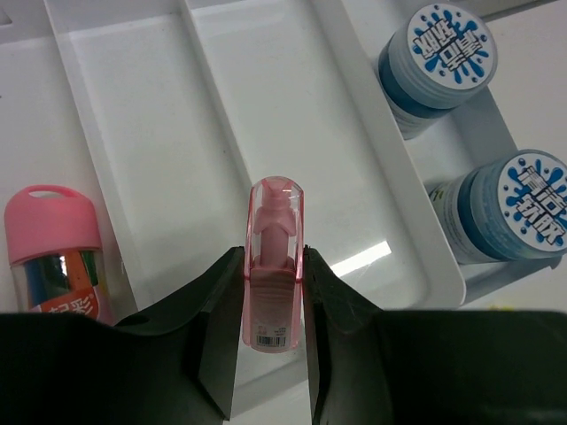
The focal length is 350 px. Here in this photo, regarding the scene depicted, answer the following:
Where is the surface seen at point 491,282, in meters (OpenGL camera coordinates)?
(0.135, -0.046, -0.228)

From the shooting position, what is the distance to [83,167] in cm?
21.8

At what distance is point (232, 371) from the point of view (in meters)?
0.11

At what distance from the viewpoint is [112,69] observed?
234 mm

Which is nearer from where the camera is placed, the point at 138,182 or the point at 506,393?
the point at 506,393

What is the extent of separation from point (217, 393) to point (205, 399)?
1.2cm

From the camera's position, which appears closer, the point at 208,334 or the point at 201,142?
the point at 208,334

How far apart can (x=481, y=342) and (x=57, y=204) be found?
0.20 m

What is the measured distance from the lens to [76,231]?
6.92 inches

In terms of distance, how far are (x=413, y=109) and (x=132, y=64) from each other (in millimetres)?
192

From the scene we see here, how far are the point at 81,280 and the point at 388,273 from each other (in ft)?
0.61

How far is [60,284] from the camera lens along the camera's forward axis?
168mm

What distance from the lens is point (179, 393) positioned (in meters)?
0.06

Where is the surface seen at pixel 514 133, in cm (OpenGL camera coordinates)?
(19.3, 6.8, -29.2)

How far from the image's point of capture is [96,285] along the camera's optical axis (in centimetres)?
17.6

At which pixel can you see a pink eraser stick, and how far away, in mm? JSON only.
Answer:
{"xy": [275, 257], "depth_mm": 131}

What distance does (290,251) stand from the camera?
5.22 inches

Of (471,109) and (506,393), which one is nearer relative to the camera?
(506,393)

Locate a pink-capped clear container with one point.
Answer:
[56,249]

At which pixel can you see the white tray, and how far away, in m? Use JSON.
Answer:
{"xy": [222, 133], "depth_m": 0.239}
